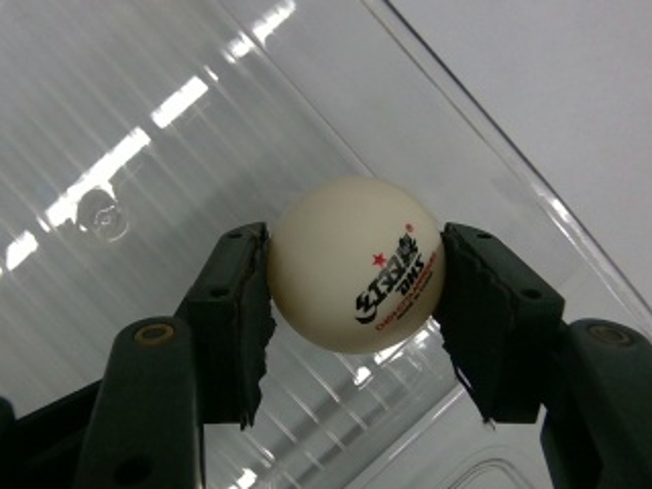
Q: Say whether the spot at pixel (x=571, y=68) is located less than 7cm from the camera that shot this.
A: no
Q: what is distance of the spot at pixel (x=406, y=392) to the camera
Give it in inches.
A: 6.2in
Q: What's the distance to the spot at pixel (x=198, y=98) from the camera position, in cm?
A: 14.7cm
